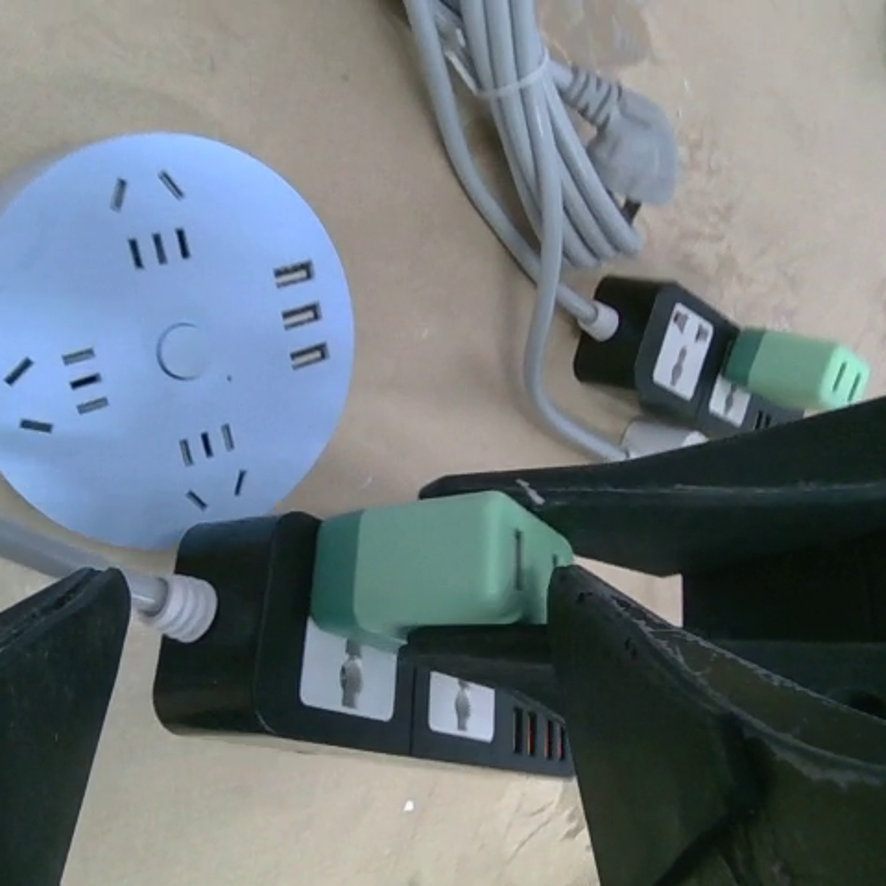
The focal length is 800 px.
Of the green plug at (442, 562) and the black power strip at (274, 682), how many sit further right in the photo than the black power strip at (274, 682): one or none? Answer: one
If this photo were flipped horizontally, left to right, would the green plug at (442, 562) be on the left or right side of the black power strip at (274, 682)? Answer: left
